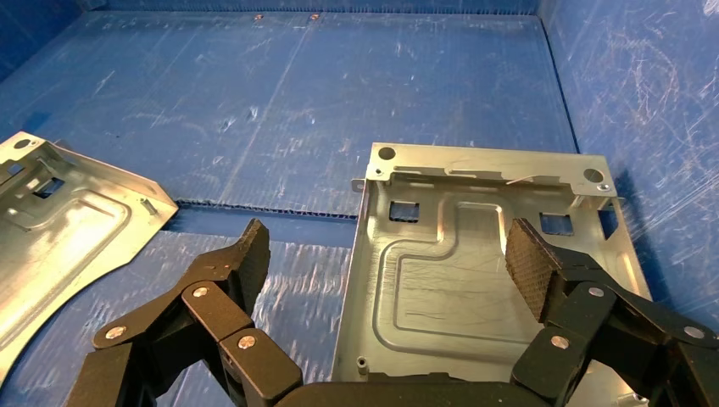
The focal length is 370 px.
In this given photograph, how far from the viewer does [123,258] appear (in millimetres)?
199

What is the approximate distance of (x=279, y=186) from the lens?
22.1 centimetres

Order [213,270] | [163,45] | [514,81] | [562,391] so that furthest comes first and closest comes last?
[163,45] → [514,81] → [213,270] → [562,391]

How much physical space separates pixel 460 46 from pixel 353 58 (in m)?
0.090

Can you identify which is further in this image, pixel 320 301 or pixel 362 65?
pixel 362 65

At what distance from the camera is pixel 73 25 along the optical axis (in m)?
0.385

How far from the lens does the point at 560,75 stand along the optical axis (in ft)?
0.892

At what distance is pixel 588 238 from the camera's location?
0.589 feet

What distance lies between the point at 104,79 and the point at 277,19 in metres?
0.164

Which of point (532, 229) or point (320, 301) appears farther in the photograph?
point (320, 301)

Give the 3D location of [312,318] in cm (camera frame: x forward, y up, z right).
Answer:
(16.9, -5.1, -2.3)

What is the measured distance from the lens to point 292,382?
7.0 cm

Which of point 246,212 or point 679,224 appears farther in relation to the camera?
point 246,212

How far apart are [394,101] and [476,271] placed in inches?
5.61

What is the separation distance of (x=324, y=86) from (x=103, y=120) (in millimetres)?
169

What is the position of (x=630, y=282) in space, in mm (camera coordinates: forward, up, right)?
(155, -32, 114)

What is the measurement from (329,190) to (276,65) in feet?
0.495

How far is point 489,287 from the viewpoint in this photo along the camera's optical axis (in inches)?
6.68

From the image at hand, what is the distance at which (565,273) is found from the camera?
0.361 ft

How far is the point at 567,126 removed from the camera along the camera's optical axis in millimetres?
239

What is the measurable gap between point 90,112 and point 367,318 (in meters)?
0.277

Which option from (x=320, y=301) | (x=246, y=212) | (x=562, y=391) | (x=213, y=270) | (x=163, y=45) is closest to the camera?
(x=562, y=391)

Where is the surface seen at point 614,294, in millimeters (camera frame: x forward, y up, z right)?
(97, -23, 67)
